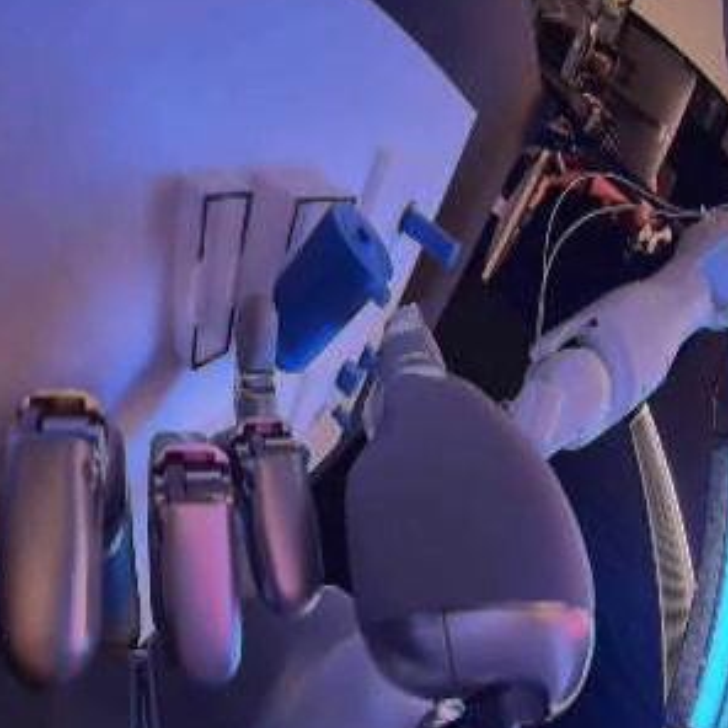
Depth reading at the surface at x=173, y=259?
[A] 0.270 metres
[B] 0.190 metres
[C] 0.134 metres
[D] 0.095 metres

[D] 0.095 metres

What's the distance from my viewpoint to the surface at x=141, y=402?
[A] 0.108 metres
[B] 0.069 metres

[A] 0.108 metres

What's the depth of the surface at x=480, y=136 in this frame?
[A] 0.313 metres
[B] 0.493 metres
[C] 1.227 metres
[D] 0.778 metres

[A] 0.313 metres

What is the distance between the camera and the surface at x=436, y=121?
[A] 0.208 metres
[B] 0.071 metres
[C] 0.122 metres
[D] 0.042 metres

[A] 0.208 metres

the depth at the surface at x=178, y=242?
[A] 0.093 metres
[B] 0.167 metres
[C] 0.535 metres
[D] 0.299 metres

[A] 0.093 metres

